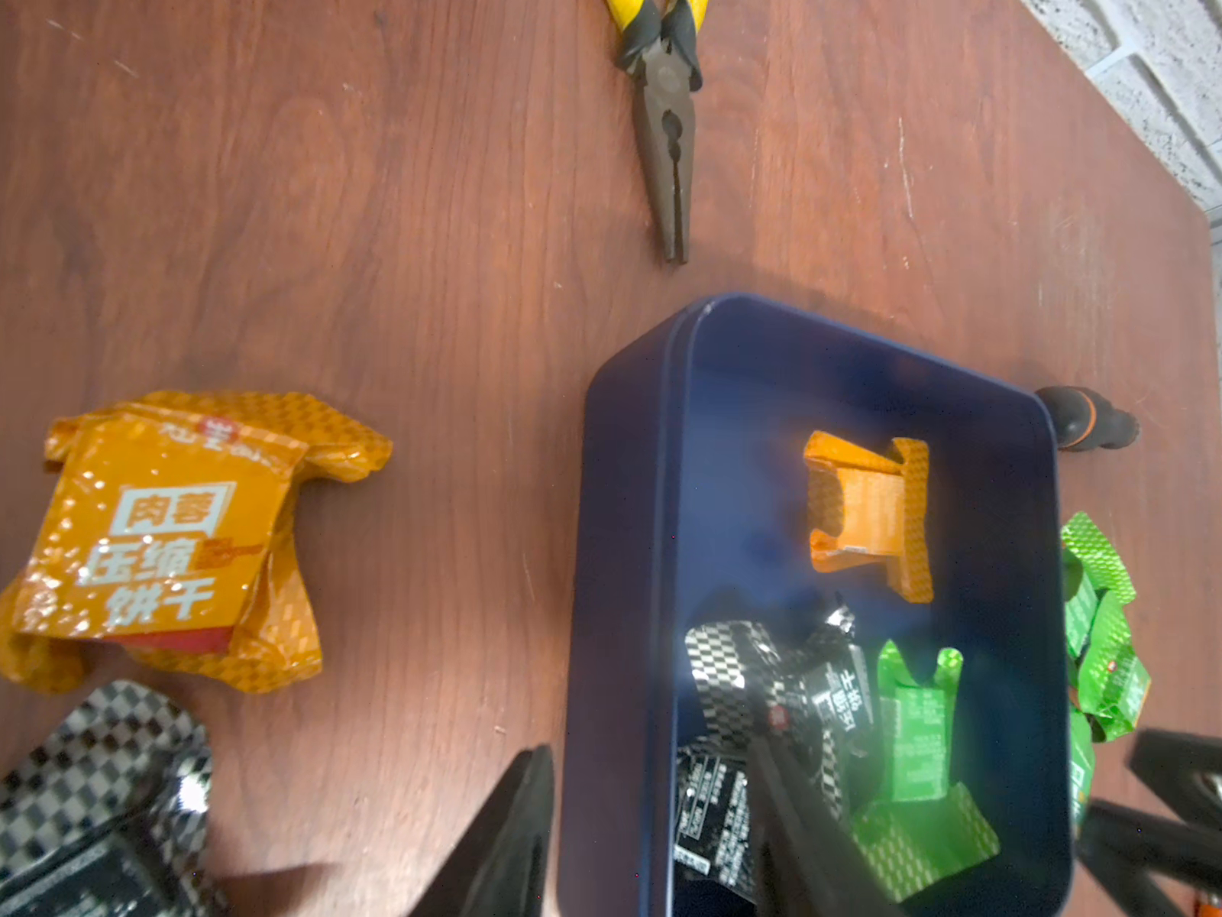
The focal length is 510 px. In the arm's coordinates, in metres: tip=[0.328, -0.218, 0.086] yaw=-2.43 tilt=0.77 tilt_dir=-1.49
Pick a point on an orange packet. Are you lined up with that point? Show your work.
Orange packet: pixel (163, 539)
Going straight down, the gripper lands at: (538, 671)
Offset right in the image ≈ -0.084 m
Offset up in the image ≈ 0.038 m
Image right, in the arm's axes = (cos(yaw), sin(yaw)) = (cos(-2.43), sin(-2.43)) = (-0.757, -0.653)
Image up, in the arm's axes = (-sin(yaw), cos(yaw)) = (0.653, -0.757)
Move = offset right × image right + offset up × image up = -0.084 × (-0.757, -0.653) + 0.038 × (0.653, -0.757) = (0.088, 0.026) m
New position = tip + move = (0.328, -0.218) + (0.088, 0.026) = (0.416, -0.192) m
Length of the move = √(0.088² + 0.026²) = 0.092 m
Lined up (within 0.02 m)? 0.092 ≥ 0.02, so no
